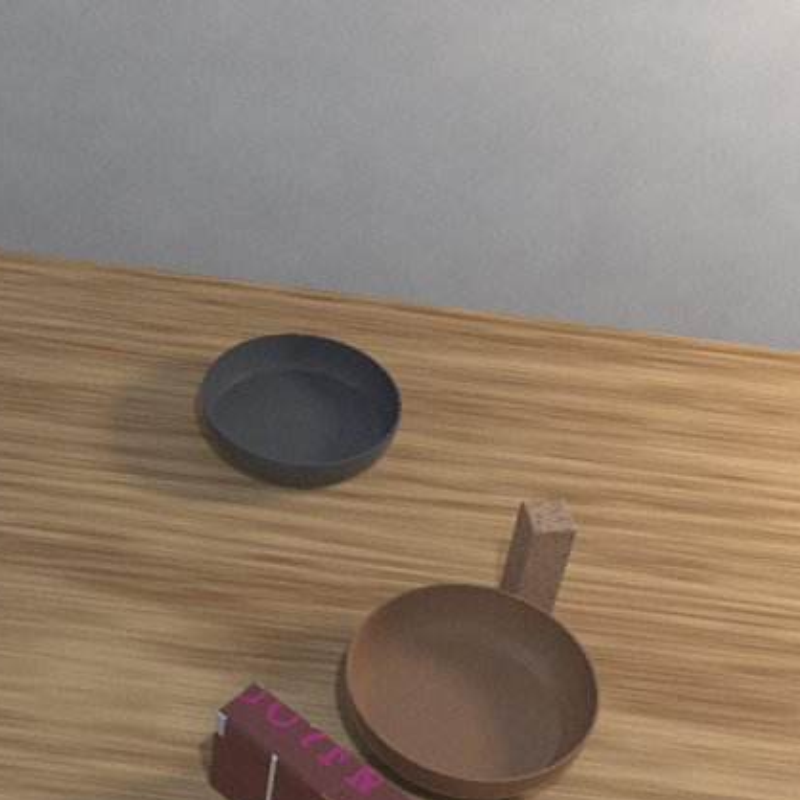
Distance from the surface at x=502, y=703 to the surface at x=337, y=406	175 mm
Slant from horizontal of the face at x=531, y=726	0°
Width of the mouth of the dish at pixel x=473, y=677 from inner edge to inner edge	90 mm
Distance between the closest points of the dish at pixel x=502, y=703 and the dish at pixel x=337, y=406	79 mm
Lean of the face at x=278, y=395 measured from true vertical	90°
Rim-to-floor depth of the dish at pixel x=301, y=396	17 mm
